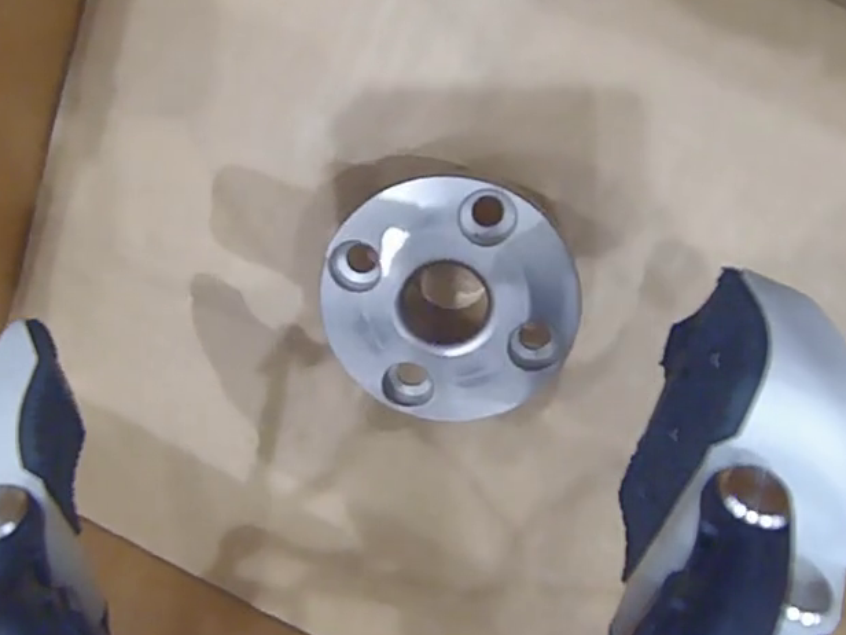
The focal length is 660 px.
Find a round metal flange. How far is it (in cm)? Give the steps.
Pixel: (451, 297)
Edges: (322, 298), (580, 298)
Span in pixels = 580 - 322 = 258 px
Real span ≈ 5.7 cm
Depth = focal length · real span / span in pixels = 660 · 5.7 / 258 = 14.6 cm
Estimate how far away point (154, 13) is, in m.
0.163
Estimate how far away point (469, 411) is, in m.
0.148
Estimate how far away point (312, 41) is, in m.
0.155
